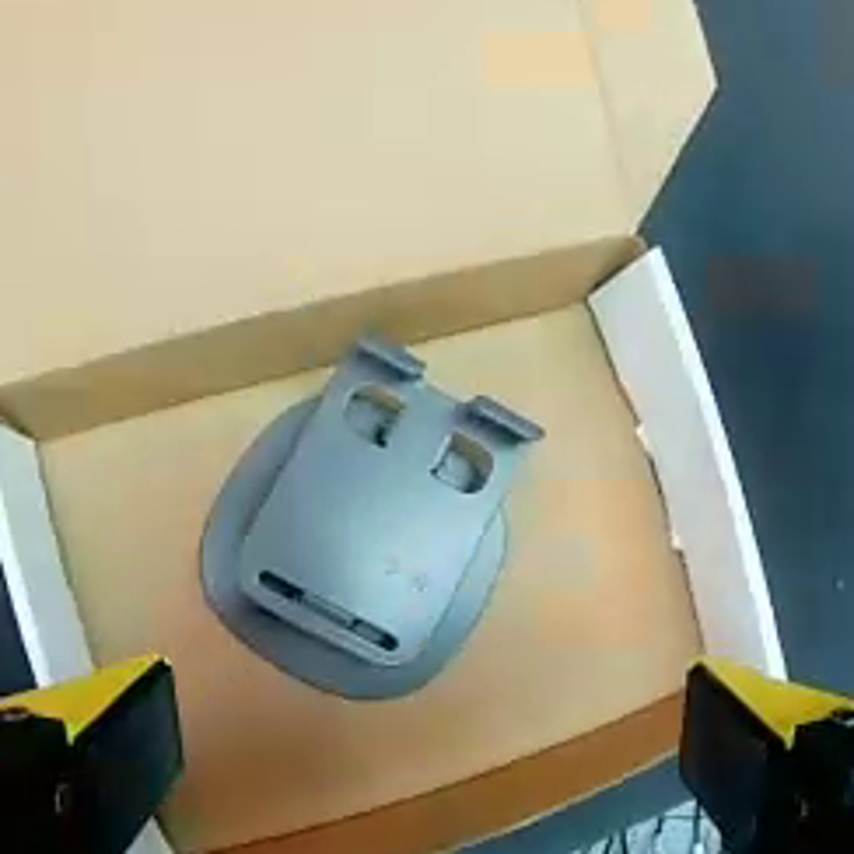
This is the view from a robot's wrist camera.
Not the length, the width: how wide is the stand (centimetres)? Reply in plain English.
roughly 8.2cm
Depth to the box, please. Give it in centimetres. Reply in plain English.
20.9cm from the camera.
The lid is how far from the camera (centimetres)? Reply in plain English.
The lid sits about 17.2cm away.
